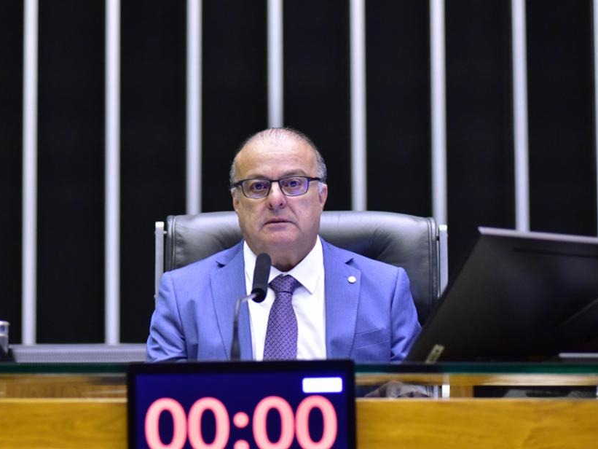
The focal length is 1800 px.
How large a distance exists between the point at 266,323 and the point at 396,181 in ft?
7.18

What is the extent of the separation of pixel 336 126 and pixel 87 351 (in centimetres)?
273

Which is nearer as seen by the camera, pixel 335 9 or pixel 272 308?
pixel 272 308

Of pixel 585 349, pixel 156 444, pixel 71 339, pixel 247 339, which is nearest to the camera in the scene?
pixel 156 444

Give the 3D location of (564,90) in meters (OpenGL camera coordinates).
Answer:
(0.94, 0.47, -6.34)

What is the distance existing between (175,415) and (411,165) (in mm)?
4363

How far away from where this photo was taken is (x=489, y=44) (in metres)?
6.38

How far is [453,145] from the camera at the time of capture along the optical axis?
6.36 meters

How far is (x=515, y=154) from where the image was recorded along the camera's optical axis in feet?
20.3

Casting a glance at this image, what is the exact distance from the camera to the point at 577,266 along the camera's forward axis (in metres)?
2.54

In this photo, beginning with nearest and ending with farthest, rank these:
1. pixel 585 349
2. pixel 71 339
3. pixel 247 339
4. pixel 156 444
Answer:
1. pixel 156 444
2. pixel 585 349
3. pixel 247 339
4. pixel 71 339

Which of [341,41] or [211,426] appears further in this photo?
[341,41]

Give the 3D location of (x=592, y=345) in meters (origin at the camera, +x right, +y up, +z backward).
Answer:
(0.43, -0.18, -2.62)

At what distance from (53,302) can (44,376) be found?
13.9ft

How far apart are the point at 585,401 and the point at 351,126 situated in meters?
4.22

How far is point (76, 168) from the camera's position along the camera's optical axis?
6301 mm

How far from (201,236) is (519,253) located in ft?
7.46

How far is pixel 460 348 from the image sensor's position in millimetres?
2564

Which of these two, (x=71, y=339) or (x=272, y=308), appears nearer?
(x=272, y=308)

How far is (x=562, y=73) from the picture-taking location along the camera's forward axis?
6345mm

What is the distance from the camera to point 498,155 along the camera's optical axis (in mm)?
6347

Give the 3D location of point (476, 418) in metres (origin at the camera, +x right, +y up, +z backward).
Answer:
(0.20, -0.22, -2.06)

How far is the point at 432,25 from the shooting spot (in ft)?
20.4
